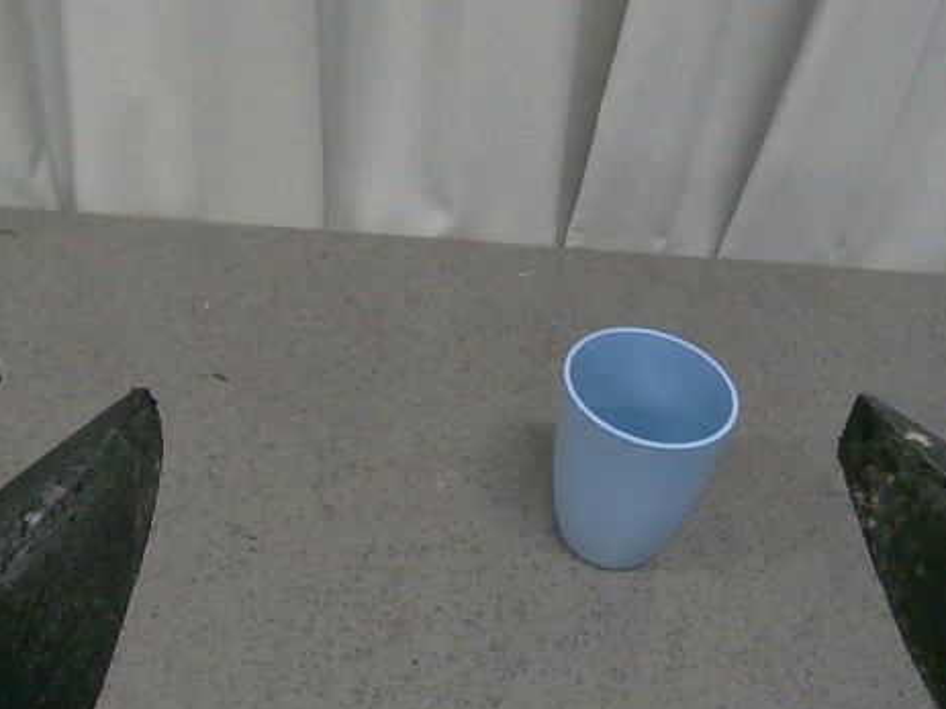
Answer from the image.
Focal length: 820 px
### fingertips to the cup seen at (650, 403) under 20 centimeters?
No

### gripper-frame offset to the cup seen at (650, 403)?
10.9 centimeters to the right; 20.0 centimeters down; 24.9 centimeters forward

